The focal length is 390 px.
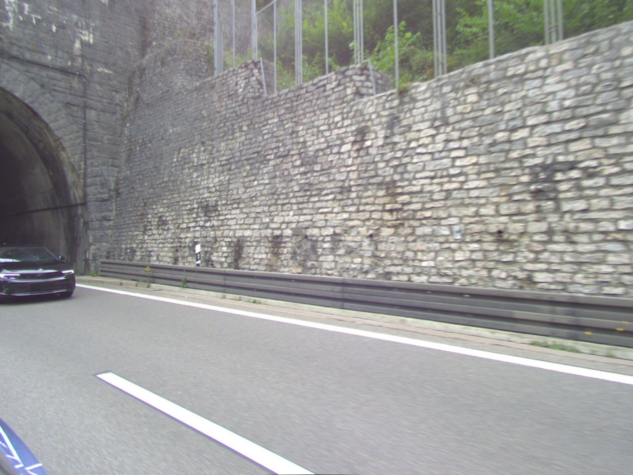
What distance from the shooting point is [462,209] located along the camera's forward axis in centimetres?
721

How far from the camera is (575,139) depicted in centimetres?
631

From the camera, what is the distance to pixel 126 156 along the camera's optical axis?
17.3 m

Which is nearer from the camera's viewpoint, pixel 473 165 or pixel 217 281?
pixel 473 165

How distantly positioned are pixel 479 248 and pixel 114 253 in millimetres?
14710

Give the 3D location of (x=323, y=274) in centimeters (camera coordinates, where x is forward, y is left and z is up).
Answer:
(911, -15, -83)

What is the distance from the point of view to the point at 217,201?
12.4 m

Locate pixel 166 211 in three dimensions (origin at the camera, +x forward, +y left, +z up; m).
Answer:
(14.23, 5.42, 0.93)

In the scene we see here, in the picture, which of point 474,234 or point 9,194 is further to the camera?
point 9,194

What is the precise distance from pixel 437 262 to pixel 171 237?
9669mm

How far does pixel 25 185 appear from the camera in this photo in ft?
67.2

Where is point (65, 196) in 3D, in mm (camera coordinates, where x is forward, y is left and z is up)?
(17647, 11257, 1762)

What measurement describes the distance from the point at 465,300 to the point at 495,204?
1727 mm

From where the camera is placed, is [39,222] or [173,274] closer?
[173,274]

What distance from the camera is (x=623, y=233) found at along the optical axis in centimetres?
564

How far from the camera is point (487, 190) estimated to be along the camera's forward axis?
6982mm

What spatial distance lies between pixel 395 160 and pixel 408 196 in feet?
2.95

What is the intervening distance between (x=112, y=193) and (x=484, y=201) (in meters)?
15.8

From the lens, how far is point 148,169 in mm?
15811

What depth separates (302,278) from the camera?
8810mm

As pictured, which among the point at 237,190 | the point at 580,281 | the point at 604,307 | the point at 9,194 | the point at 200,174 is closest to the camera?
the point at 604,307

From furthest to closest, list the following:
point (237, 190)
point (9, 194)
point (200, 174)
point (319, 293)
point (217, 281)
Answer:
point (9, 194)
point (200, 174)
point (237, 190)
point (217, 281)
point (319, 293)

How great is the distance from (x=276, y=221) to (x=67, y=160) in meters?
11.7
